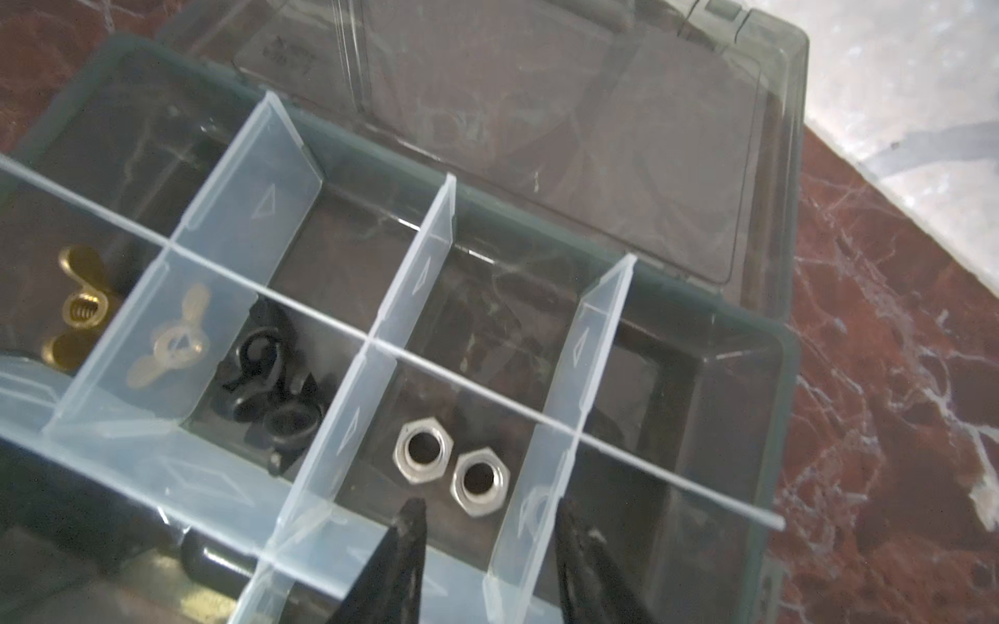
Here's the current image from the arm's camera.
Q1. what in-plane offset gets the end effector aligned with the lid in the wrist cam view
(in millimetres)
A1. right 84 mm, up 95 mm

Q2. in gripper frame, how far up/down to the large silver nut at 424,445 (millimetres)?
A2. down 34 mm

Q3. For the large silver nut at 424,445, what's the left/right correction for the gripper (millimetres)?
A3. left 27 mm

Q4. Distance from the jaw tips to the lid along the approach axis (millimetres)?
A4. about 176 mm

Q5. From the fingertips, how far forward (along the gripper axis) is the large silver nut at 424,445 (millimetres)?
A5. about 57 mm

